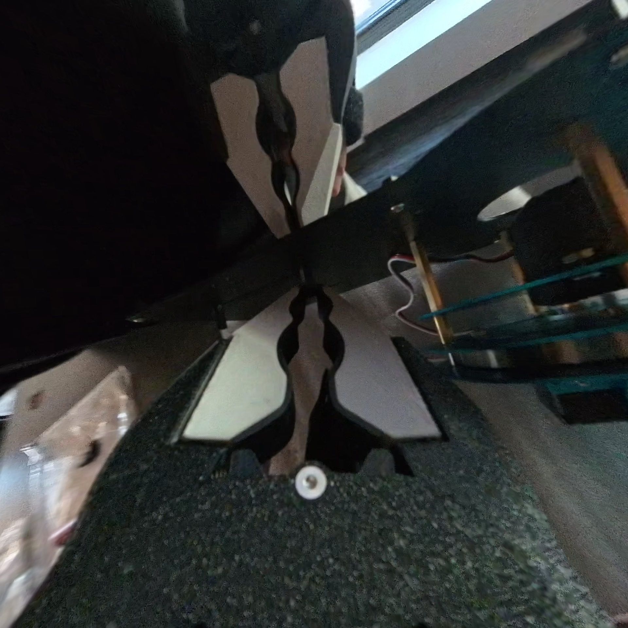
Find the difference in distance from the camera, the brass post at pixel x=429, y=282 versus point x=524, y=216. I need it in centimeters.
3.4
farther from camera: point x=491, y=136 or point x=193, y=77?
point x=193, y=77
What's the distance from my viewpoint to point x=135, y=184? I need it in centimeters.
19.9
